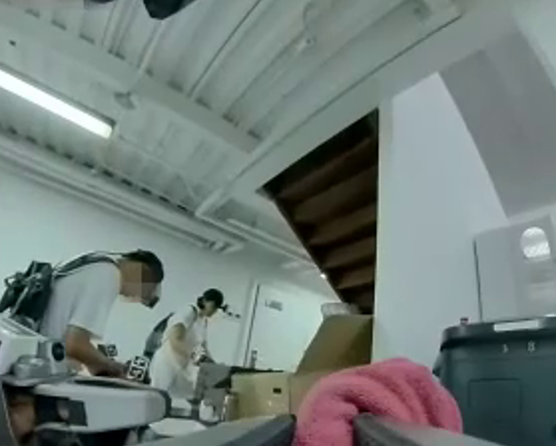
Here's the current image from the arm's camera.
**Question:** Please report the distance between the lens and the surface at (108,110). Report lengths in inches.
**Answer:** Approximately 95.8 inches.

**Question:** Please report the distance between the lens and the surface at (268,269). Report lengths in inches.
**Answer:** Approximately 170.0 inches.

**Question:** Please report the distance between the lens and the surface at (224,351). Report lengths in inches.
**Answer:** Approximately 143.8 inches.

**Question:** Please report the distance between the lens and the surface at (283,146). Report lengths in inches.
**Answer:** Approximately 88.2 inches.

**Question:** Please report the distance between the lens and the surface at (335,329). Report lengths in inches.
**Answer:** Approximately 39.3 inches.

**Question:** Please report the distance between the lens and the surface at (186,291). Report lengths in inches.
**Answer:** Approximately 141.4 inches.

